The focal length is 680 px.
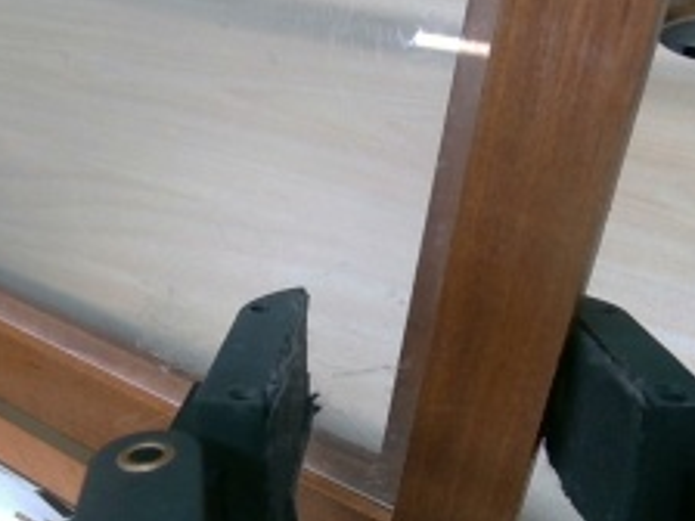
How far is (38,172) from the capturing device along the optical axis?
0.28 m

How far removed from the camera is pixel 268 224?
23.5 cm

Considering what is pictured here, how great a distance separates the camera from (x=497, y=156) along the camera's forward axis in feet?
0.25

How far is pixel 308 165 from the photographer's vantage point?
0.25 m

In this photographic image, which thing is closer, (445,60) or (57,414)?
(57,414)

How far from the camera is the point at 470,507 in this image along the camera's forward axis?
0.09 m

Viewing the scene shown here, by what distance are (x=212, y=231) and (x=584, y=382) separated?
175 mm

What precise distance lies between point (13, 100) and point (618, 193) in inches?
10.12

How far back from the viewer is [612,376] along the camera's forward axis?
0.247ft

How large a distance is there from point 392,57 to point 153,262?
12.5 cm

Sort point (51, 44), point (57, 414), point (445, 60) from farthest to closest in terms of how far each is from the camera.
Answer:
point (51, 44) → point (445, 60) → point (57, 414)

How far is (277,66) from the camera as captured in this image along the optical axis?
0.29 metres

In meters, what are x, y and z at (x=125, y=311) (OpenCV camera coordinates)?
(-0.073, 0.017, 0.223)

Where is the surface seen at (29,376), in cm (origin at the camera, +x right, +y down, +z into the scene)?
(-7.3, 2.7, 15.5)

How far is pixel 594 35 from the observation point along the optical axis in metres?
0.07

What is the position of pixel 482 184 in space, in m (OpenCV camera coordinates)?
(0.016, -0.009, 0.079)

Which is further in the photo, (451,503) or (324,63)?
(324,63)

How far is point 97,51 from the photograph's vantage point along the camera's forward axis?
12.50 inches

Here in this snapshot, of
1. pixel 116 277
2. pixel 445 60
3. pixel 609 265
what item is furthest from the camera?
pixel 445 60

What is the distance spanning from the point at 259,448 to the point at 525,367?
0.112 feet

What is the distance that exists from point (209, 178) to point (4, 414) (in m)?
0.12

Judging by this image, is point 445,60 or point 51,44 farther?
point 51,44

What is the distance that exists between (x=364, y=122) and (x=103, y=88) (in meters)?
0.12
